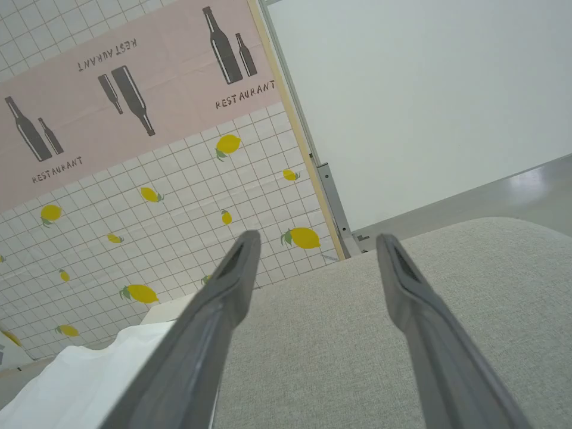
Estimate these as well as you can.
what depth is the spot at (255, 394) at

27.9cm

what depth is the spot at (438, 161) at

102.8cm

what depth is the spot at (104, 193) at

91.7cm

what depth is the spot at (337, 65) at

92.5cm

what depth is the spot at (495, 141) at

99.7cm

